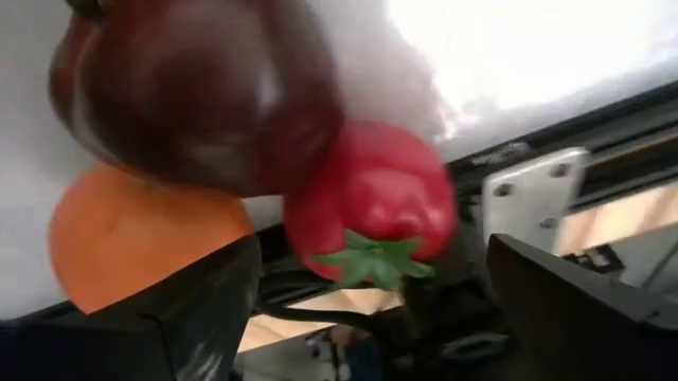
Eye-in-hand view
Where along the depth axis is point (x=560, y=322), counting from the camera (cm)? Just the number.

7.6

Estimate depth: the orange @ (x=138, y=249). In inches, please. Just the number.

4.4

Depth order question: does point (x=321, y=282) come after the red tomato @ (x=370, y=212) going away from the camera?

Yes

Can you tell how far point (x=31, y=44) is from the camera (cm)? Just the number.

11.5

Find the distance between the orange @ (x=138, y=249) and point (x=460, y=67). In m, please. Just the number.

0.142

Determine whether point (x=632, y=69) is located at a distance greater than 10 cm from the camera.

Yes

